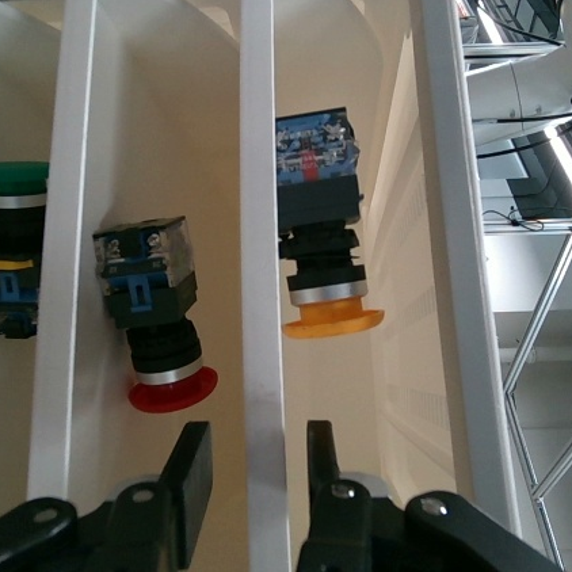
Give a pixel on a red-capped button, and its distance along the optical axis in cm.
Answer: (160, 315), 20 cm
